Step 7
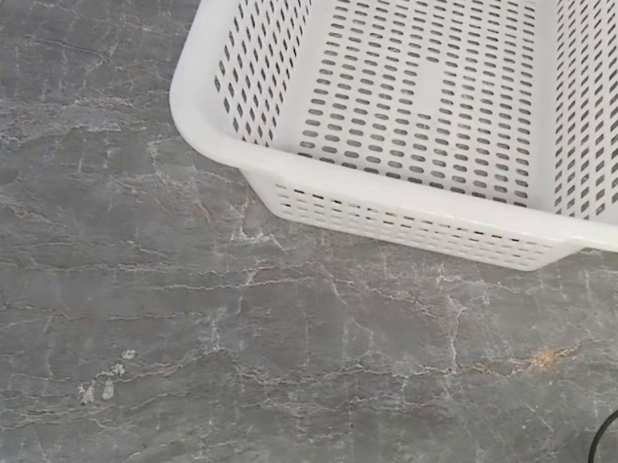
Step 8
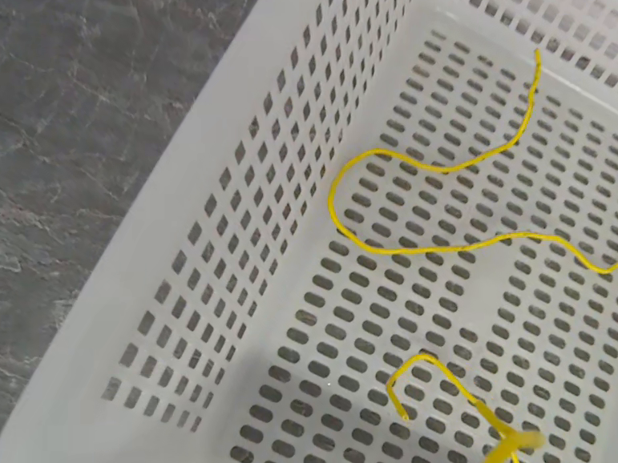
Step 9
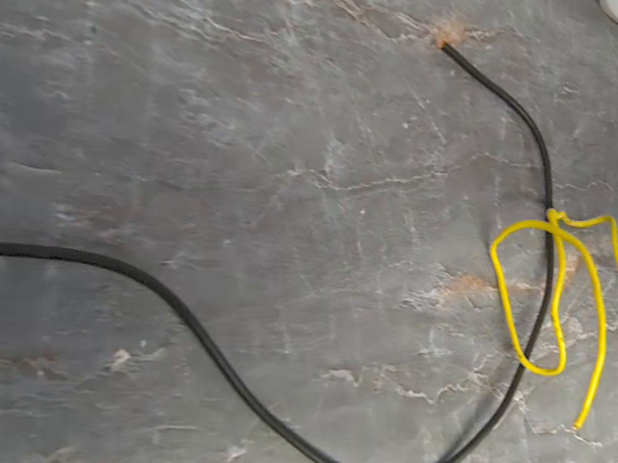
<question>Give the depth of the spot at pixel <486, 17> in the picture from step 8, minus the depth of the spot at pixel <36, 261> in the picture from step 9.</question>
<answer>0.160 metres</answer>
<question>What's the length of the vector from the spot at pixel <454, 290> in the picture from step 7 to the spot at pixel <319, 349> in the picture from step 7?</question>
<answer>roughly 0.098 metres</answer>
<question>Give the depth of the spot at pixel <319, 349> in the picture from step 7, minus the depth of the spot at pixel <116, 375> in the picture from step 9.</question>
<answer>0.166 metres</answer>
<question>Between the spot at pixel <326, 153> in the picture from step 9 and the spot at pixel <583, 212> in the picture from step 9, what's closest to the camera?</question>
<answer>the spot at pixel <326, 153> in the picture from step 9</answer>
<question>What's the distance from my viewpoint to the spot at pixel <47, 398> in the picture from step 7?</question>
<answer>roughly 0.321 metres</answer>
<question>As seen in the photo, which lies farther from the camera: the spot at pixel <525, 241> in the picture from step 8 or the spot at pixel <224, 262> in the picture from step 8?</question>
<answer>the spot at pixel <525, 241> in the picture from step 8</answer>
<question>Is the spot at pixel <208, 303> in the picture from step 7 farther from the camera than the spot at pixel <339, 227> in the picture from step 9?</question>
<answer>yes</answer>
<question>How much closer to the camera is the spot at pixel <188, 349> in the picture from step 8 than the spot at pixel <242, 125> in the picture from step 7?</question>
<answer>0.132 metres</answer>
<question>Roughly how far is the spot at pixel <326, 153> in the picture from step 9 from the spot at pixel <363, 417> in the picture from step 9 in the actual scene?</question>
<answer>roughly 0.091 metres</answer>
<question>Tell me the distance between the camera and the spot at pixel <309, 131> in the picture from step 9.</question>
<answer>roughly 0.203 metres</answer>
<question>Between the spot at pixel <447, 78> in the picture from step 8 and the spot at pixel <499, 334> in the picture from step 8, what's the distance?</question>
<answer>roughly 0.143 metres</answer>
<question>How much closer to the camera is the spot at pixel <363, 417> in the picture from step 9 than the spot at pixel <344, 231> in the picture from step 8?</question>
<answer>0.086 metres</answer>
